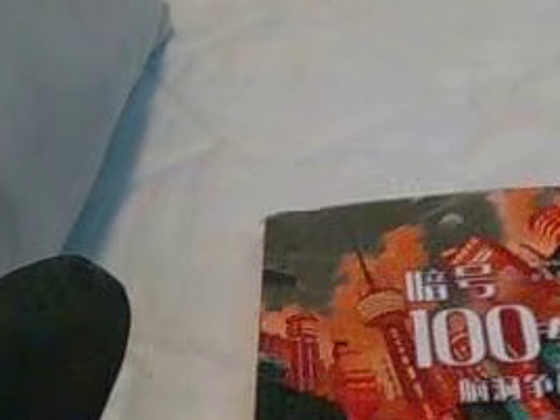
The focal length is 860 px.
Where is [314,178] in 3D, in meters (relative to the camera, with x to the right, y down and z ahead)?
(0.017, -0.014, 0.396)

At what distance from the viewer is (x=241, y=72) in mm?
469

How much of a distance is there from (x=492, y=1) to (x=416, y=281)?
0.814ft

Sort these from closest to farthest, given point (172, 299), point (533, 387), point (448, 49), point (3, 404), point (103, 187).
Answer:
point (3, 404) → point (533, 387) → point (172, 299) → point (103, 187) → point (448, 49)

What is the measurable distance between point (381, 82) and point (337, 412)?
0.707ft

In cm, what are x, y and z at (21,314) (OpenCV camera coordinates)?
(-2.5, 1.0, 8.5)

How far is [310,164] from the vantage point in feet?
1.326

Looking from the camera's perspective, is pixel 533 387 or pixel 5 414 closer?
pixel 5 414

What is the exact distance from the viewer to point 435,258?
12.81 inches

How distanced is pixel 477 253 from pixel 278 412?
0.323 ft

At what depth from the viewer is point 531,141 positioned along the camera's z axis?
0.403 meters

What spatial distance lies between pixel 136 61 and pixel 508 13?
218 mm

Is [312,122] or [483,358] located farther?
[312,122]

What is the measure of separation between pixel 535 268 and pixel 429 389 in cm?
6.6

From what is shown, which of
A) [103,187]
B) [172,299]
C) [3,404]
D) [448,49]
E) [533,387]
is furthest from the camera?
[448,49]

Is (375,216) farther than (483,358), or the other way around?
(375,216)

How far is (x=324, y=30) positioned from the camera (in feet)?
1.621

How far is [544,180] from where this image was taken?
1.252ft

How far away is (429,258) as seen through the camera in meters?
0.326

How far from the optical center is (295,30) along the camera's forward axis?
1.630 feet

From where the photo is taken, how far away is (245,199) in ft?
1.272

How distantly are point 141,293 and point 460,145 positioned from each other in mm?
166

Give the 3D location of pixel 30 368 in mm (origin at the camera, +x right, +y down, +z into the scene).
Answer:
(-22, 14, 78)
